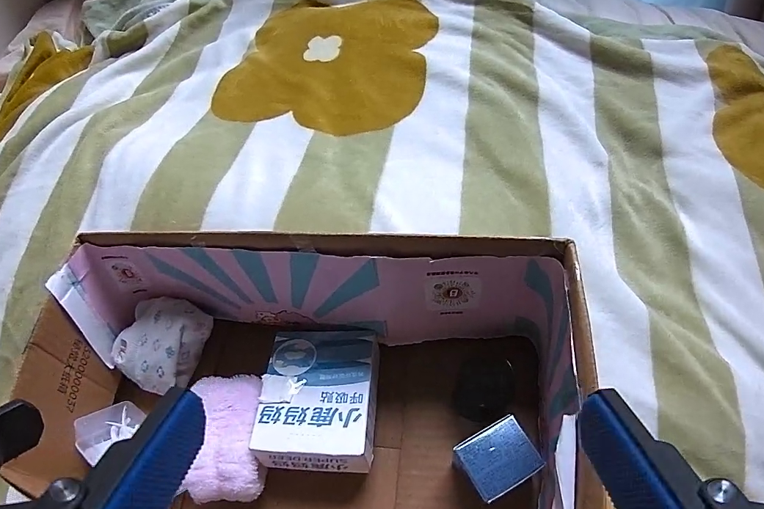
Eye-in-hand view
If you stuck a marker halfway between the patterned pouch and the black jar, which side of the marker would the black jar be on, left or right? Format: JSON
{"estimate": "right"}

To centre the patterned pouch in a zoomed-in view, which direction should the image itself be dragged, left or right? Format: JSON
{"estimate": "right"}

